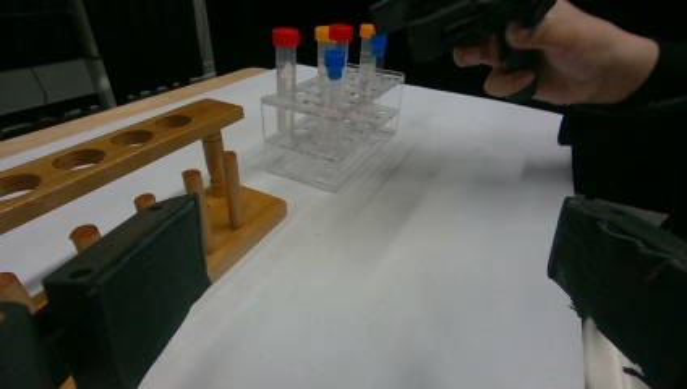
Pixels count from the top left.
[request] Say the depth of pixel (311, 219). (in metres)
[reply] It's about 0.283 metres away.
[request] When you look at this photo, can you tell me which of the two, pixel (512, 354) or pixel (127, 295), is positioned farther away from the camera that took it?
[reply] Pixel (512, 354) is the farther one.
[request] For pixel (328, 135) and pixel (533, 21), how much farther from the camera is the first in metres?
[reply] 0.093 metres behind.
